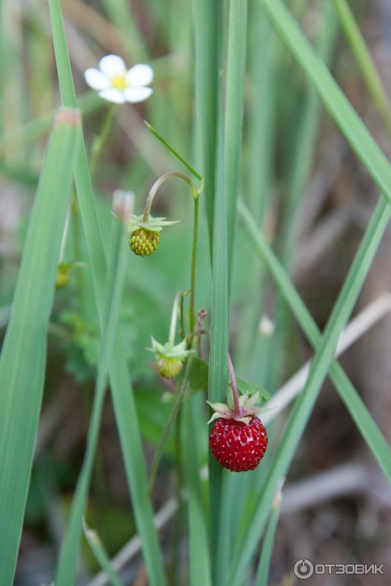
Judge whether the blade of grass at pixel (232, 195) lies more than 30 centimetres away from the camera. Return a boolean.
false
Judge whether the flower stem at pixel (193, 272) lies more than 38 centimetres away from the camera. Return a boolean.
false
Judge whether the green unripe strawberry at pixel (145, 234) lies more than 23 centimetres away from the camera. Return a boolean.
false
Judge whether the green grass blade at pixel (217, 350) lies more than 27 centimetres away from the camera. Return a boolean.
false
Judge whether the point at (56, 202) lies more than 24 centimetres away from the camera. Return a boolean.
false
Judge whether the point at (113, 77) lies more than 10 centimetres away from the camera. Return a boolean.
true
